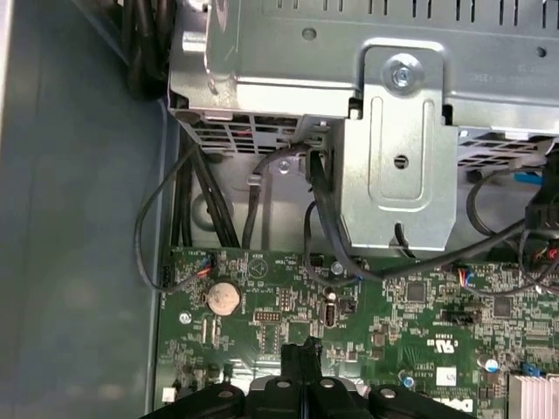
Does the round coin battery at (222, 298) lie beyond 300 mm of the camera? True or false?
False.

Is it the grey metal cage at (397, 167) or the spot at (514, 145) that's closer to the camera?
The grey metal cage at (397, 167).

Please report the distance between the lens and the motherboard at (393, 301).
223 mm.

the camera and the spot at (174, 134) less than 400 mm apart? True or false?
True.

